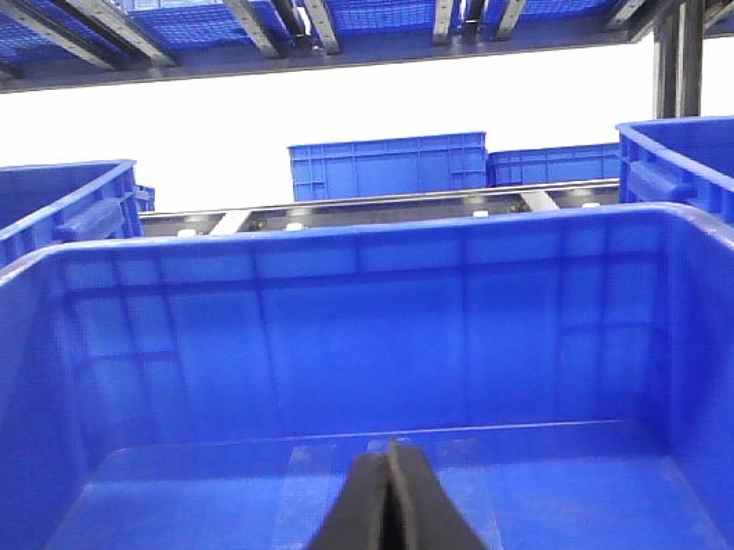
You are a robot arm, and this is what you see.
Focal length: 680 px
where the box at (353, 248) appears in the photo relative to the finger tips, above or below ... Above.
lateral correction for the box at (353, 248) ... Left.
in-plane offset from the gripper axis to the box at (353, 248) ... Left 0.020m / down 0.044m.
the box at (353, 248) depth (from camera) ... 0.448m.
